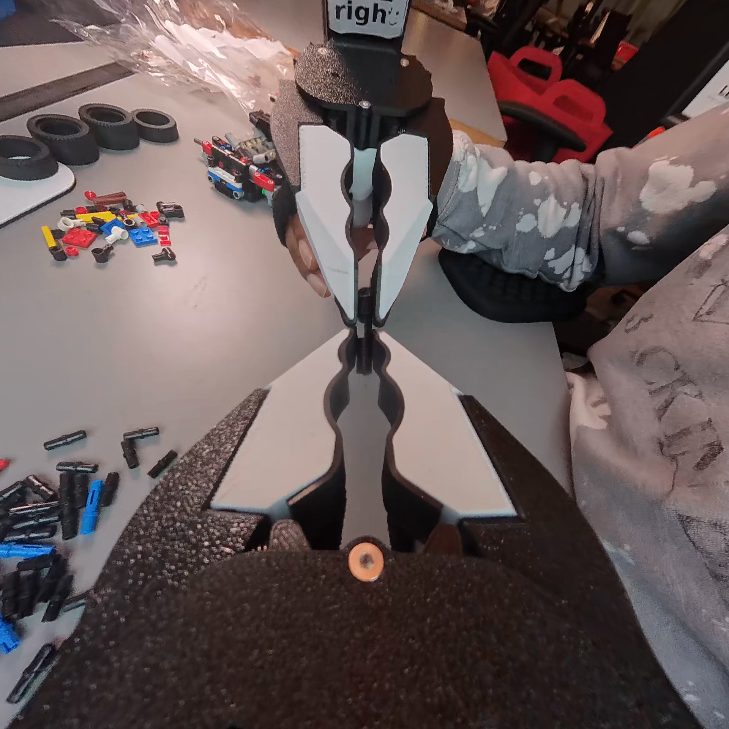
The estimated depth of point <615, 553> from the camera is 19.8 cm.
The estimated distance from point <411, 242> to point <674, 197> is 27.7 cm.
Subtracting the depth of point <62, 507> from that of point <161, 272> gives 9.5 cm.
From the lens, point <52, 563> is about 13.3 cm away.
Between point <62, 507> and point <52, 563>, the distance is 2.4 cm.
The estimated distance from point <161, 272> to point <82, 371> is 9.5 cm.
